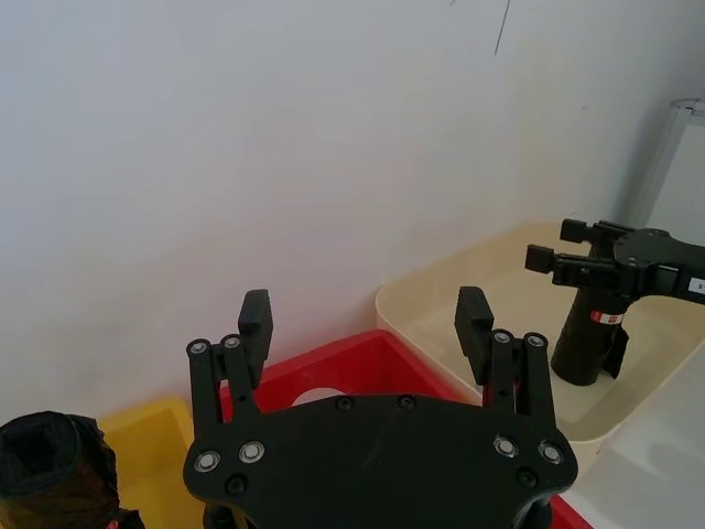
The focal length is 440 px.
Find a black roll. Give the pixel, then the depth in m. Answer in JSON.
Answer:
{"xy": [587, 339], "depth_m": 0.430}

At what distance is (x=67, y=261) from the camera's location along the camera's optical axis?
0.892ft

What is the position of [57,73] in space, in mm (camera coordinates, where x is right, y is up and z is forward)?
(-156, 102, 228)

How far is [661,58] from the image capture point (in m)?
0.65

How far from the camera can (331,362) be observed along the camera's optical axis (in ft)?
1.32

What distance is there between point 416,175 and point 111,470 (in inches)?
13.75

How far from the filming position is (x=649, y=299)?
22.99 inches

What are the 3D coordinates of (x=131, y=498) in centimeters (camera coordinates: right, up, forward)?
(-17.2, -18.2, 33.5)

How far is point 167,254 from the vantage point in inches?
12.26

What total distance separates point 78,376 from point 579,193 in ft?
2.31

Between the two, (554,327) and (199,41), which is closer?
(199,41)

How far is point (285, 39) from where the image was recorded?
0.29 m

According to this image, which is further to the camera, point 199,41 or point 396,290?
point 396,290

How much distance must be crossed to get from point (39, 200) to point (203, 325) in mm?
151

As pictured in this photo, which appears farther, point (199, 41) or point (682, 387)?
point (682, 387)

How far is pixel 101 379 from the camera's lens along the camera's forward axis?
0.32 m

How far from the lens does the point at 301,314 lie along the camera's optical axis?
1.391 ft

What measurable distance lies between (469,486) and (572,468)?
0.03 meters
